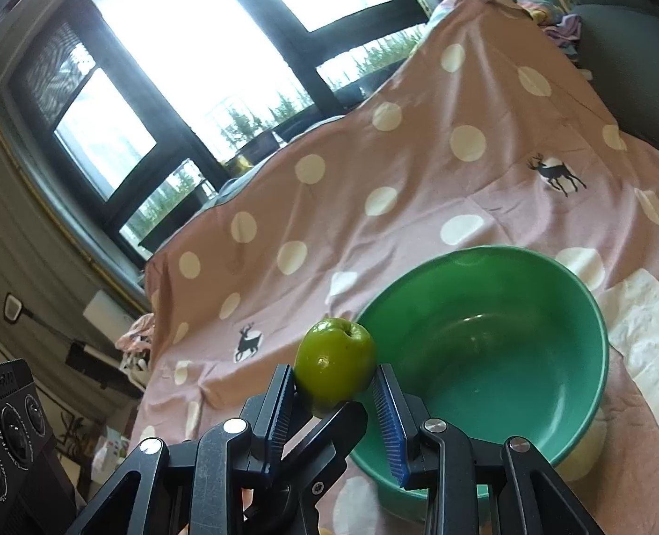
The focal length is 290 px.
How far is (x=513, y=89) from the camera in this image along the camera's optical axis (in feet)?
1.145

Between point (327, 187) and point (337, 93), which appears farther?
point (337, 93)

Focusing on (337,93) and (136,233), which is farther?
(136,233)

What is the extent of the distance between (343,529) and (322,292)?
337 millimetres

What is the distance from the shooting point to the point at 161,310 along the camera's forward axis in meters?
0.689

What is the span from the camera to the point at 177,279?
0.689m

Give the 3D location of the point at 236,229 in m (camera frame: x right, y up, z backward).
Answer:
(-0.211, 0.090, -0.635)

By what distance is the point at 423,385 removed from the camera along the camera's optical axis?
23.4 centimetres

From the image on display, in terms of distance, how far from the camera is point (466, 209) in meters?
0.401

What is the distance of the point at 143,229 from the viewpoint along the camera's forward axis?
128.5cm

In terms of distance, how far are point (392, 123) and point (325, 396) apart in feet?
1.805

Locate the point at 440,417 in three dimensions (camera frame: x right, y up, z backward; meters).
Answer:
(0.094, -0.125, -0.207)

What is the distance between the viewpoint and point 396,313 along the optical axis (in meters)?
0.259

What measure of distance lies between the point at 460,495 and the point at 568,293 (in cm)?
18.1

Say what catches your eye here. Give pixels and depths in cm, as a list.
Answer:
- pink dotted cloth [381, 173]: 52.7 cm

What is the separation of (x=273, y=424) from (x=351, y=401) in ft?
0.108

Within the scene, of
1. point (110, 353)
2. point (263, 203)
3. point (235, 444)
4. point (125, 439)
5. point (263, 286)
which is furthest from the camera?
point (110, 353)

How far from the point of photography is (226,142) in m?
1.191
